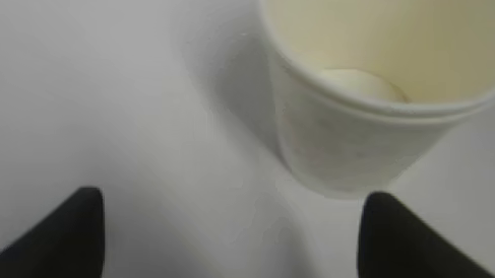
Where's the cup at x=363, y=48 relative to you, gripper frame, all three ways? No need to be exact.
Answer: right 51 mm, up 14 mm, forward 90 mm
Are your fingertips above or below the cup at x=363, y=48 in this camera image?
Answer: below
